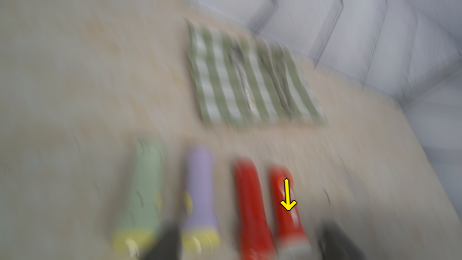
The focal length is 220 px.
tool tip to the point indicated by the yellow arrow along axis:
161 mm.
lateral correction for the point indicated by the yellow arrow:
Right.
